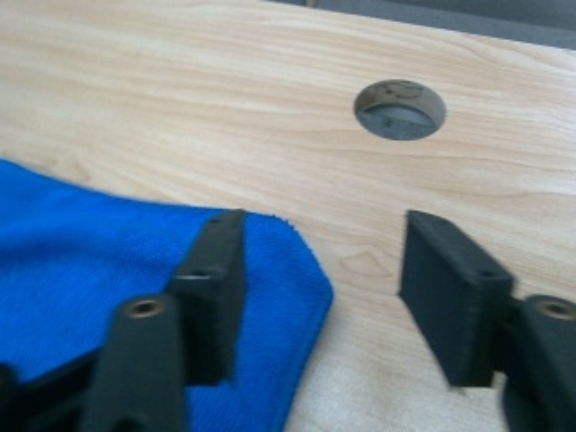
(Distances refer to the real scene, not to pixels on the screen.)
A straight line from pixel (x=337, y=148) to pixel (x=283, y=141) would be 1.1 inches long.
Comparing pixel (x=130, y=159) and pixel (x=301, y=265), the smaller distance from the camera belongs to pixel (x=301, y=265).
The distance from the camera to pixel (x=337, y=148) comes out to 7.9 inches.
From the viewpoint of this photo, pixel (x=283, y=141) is 8.2 inches away.
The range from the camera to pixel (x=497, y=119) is 8.1 inches.
